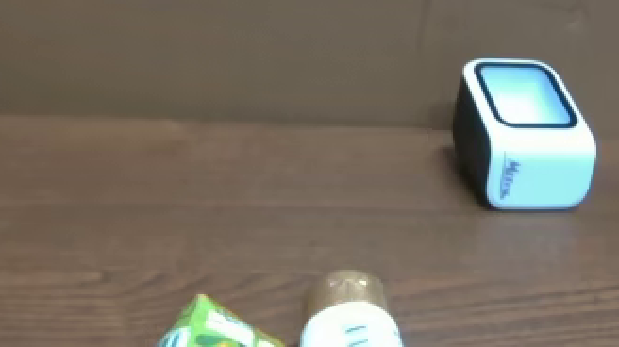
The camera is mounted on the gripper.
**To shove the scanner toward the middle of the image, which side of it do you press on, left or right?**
Right.

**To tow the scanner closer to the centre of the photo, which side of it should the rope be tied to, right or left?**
Left.

